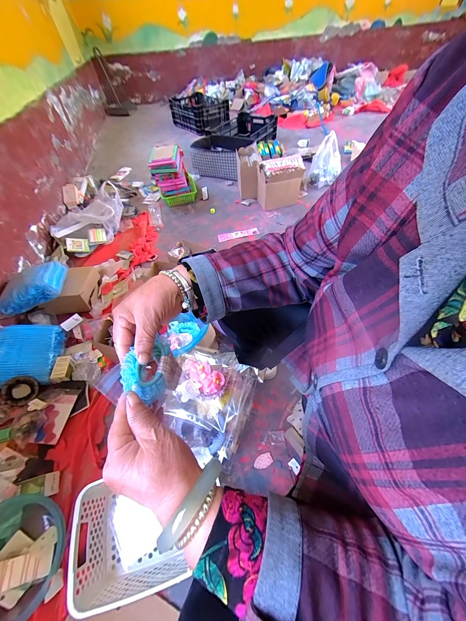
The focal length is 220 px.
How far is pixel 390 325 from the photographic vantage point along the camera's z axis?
0.18m

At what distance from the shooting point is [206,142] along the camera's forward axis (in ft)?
6.16

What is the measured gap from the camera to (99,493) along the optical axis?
0.51 m

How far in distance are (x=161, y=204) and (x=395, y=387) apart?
1738mm

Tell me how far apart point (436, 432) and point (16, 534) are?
0.90m

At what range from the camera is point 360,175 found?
214mm

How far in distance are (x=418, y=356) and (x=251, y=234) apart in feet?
4.03

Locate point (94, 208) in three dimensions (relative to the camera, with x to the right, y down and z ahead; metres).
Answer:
(-0.827, -0.612, 1.326)

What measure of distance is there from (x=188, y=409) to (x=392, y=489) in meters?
0.40

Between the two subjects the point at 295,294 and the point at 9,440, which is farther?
the point at 9,440

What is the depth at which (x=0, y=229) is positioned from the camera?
0.95 m

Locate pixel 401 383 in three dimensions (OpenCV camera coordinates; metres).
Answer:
(0.132, 0.057, 0.173)

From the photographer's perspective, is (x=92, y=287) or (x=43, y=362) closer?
(x=43, y=362)

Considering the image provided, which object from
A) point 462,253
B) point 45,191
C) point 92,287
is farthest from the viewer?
point 45,191

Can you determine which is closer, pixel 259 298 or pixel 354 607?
pixel 354 607

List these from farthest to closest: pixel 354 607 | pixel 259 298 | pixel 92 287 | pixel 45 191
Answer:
pixel 45 191, pixel 92 287, pixel 259 298, pixel 354 607

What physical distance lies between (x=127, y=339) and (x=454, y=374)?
0.29 metres

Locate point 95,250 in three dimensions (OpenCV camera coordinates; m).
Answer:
(-0.785, -0.342, 1.265)

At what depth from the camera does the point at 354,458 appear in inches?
7.62

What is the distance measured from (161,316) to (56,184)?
1868 millimetres

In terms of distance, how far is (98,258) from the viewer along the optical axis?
126.6 centimetres

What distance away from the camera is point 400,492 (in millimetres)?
157

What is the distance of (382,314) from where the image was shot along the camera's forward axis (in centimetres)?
19.1
